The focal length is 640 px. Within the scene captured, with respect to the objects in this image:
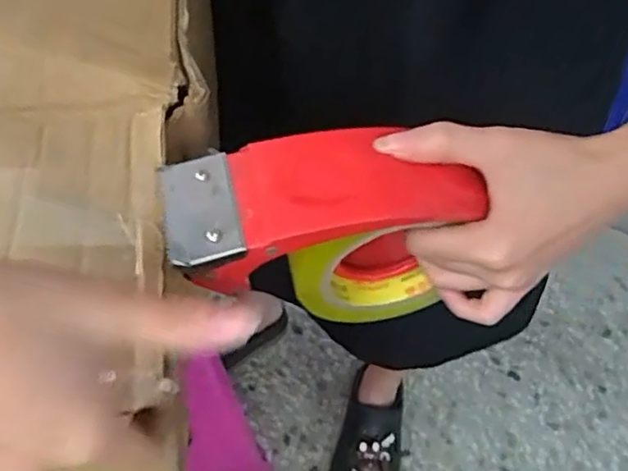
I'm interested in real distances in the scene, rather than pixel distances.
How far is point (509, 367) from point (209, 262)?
95.8 cm

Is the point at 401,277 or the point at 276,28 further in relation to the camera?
the point at 276,28

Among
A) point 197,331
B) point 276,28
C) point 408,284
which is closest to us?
point 197,331

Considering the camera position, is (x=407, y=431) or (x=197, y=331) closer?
(x=197, y=331)

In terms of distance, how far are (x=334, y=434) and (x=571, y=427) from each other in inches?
15.85

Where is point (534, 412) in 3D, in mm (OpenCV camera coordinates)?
(372, 299, 1077)

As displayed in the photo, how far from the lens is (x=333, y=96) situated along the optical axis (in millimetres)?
492

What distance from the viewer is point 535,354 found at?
45.02 inches

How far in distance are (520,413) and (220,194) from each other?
929 millimetres

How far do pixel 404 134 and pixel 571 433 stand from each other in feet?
3.044

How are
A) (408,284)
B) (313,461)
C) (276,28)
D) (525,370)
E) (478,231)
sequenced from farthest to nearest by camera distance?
(525,370), (313,461), (276,28), (408,284), (478,231)

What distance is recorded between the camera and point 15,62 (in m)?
0.343

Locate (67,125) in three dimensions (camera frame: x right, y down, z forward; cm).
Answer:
(-12.7, -5.7, 32.9)

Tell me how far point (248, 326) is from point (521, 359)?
1002 millimetres

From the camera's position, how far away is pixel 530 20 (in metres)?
0.423

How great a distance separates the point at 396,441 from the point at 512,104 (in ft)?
2.242

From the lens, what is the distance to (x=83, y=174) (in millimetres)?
316

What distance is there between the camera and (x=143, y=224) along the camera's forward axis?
11.67 inches

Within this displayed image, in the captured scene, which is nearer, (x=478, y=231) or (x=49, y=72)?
(x=478, y=231)

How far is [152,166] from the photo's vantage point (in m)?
0.313

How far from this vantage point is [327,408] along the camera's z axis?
1.045 metres

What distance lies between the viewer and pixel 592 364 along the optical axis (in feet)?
3.773

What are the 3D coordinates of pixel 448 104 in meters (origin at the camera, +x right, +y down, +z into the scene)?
(0.099, -0.096, 0.467)
